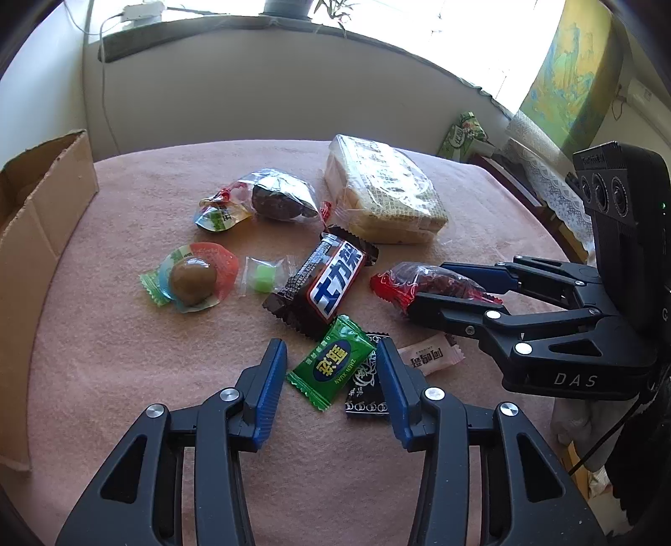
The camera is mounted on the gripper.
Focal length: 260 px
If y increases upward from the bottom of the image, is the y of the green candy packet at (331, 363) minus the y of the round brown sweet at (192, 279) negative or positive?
Negative

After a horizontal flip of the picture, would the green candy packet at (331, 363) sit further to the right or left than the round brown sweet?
Left

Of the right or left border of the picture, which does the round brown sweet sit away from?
Right

